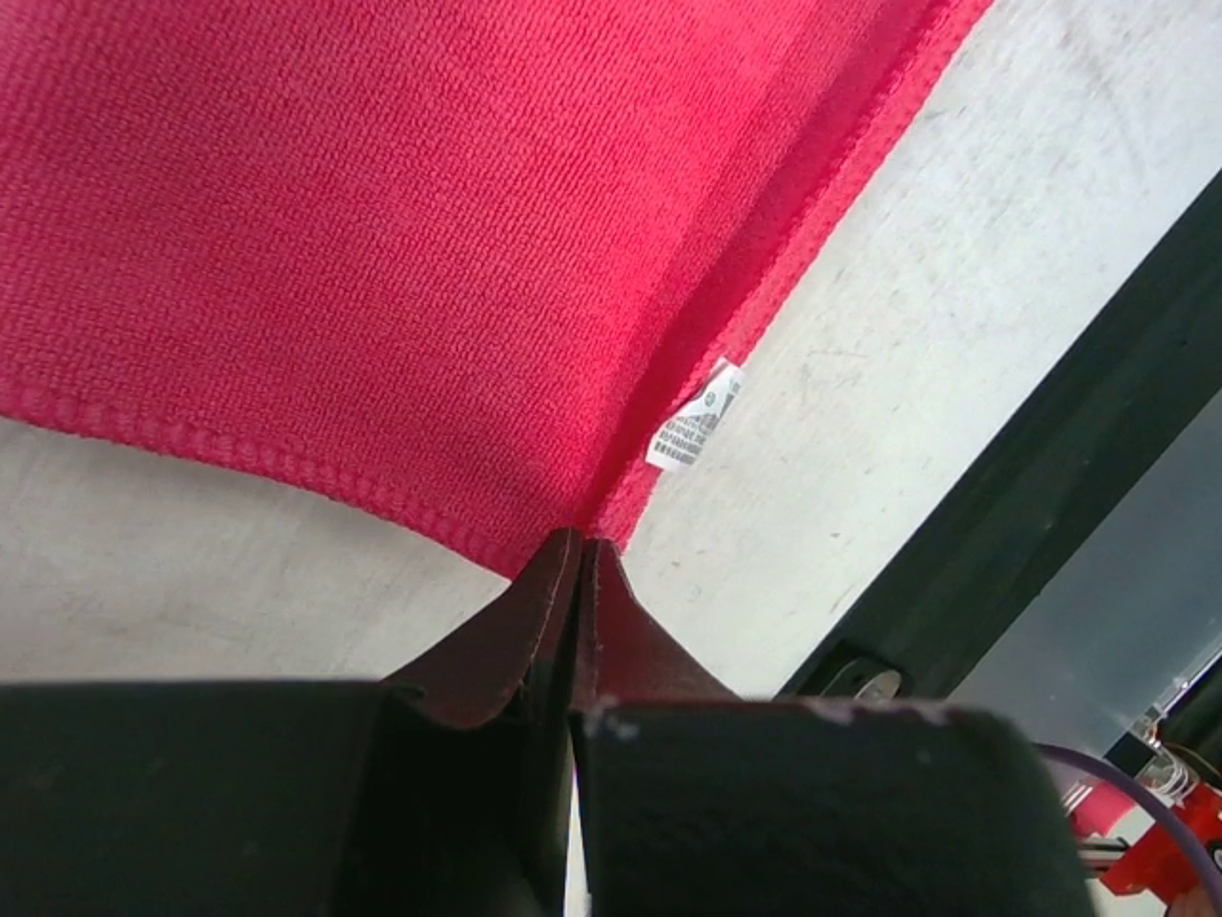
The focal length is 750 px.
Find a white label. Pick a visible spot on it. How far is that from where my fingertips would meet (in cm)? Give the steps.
Where the fingertips would meet: at (581, 553), depth ≈ 14.9 cm
White label: at (676, 444), depth ≈ 15.9 cm
Forward = object depth − fingertip depth = 15.9 − 14.9 = 1.0 cm
Right of the fingertips ≈ 2.0 cm
Down from the fingertips ≈ -2.2 cm
Straight-line distance = √(forward² + right² + down²) = √(1.0² + 2.0² + (-2.2)²) = 3.1 cm
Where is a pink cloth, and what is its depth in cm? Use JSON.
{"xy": [396, 258], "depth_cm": 13.2}
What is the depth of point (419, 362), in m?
0.142
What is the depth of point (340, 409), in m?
0.141
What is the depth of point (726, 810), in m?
0.031
